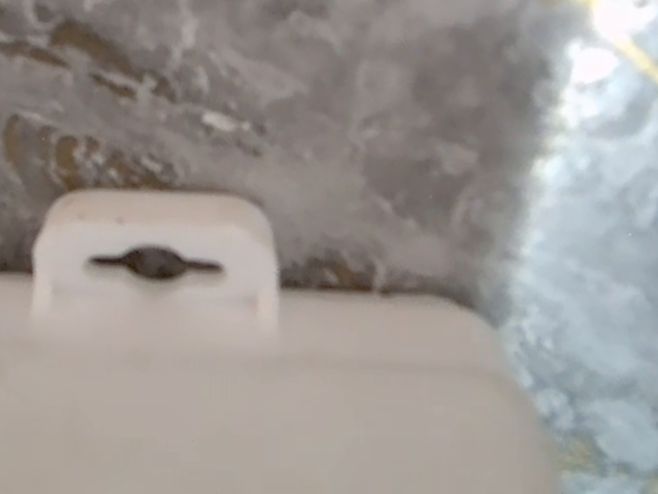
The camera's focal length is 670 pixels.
**Question:** Judge whether the surface at (131, 245) lies more than 4.9 in away from the camera.
A) No
B) Yes
**Answer:** A

**Question:** i need the depth for the surface at (384, 286)
A) 1.6 in
B) 3.3 in
**Answer:** B

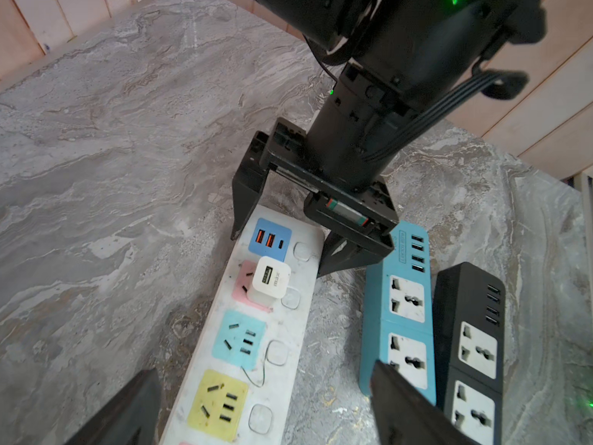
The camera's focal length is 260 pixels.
**Question:** Judge whether the surface at (72, 18) lies more than 6 in away from the camera.
A) No
B) Yes
**Answer:** B

**Question:** i need the depth for the small white USB plug at (270, 284)
A) 3.9 in
B) 7.5 in
C) 2.1 in
**Answer:** B

